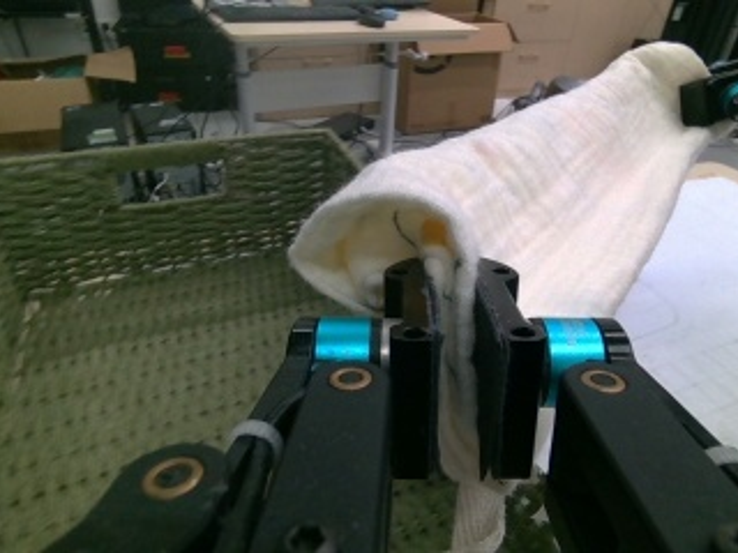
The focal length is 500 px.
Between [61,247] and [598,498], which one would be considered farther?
[61,247]

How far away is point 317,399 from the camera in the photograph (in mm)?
66

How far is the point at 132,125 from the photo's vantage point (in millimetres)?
1665

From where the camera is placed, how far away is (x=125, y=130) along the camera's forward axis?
151.9 centimetres

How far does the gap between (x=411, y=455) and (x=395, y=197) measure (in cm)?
6.1

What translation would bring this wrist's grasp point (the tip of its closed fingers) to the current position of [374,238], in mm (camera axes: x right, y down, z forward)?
(-14, -17, 7)

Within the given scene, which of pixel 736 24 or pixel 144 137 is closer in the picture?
pixel 144 137

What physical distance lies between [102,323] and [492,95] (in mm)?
2564

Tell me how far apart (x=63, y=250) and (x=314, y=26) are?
50.79 inches

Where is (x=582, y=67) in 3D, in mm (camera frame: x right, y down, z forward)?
(1341, -1310, 3056)

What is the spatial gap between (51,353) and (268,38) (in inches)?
47.42

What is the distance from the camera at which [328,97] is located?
1975 millimetres

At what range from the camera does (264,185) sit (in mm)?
436

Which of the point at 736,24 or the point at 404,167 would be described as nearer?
the point at 404,167

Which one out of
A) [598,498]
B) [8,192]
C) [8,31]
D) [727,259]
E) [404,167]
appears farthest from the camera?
[8,31]

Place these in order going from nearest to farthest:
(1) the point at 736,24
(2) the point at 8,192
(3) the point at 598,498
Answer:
(3) the point at 598,498 → (2) the point at 8,192 → (1) the point at 736,24

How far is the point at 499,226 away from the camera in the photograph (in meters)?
0.15

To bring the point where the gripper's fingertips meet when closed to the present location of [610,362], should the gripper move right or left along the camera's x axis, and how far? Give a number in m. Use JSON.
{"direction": "right", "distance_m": 0.020}

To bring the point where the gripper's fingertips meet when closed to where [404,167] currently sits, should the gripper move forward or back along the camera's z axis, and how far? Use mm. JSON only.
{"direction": "forward", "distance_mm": 30}

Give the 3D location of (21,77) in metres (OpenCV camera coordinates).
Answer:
(-1.518, -0.875, 2.269)

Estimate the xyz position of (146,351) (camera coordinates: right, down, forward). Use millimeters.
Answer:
(-161, 55, 372)

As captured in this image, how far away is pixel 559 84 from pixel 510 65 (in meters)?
0.44

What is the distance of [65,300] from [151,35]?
2.44 meters

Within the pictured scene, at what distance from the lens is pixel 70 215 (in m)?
0.39

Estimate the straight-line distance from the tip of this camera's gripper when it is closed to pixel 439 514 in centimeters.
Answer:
20.7

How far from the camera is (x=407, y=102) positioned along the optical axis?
2470 millimetres

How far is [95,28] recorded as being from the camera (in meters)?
2.48
